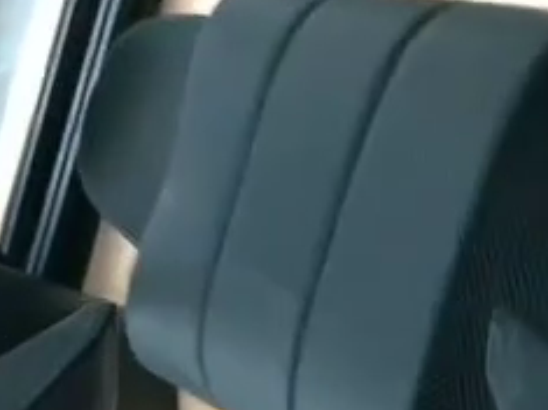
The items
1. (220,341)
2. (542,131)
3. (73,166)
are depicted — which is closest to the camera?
(542,131)

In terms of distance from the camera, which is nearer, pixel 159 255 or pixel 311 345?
pixel 311 345

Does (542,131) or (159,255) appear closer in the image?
(542,131)

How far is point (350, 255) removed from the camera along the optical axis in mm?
135

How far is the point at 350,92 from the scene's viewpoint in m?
0.142

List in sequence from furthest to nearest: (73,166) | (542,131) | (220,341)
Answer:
(73,166) > (220,341) > (542,131)

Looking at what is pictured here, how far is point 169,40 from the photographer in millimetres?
265

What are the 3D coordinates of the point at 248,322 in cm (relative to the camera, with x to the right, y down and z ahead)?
(-0.5, 2.4, 15.2)

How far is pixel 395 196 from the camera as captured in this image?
0.130 meters

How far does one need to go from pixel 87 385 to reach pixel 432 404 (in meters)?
0.061

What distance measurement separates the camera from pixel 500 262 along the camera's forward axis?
0.409 ft

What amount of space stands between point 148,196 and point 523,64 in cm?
15.3

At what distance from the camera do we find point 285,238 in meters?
0.147

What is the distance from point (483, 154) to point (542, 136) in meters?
0.011

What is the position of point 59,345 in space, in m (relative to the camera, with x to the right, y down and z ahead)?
(-0.025, 0.017, 0.088)

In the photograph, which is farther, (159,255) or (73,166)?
(73,166)

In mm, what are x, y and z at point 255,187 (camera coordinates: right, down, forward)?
(-4, -4, 156)

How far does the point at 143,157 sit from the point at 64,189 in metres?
0.094

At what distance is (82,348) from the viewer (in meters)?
0.088

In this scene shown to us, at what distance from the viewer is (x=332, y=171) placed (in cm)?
14.1

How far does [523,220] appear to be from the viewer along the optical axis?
0.411 feet

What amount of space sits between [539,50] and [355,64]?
33 mm
